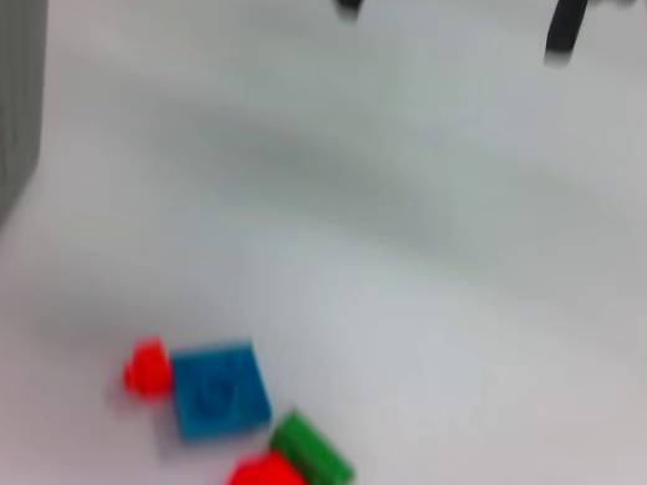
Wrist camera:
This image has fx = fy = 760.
Q: After a pan to centre the blue block at pixel (x=219, y=391) that goes twice as far as needed, on which side of centre does the blue block at pixel (x=219, y=391) end up, left or right?
A: Right
Q: To stack the green block at pixel (x=296, y=440) on top of the red block at pixel (x=147, y=373), which way across the picture must the green block at pixel (x=296, y=440) be moved, left or right?
A: Left
Q: To avoid crossing, the arm entering from the image's right edge should take which object, the green block at pixel (x=296, y=440) or the red block at pixel (x=147, y=373)?
A: The green block
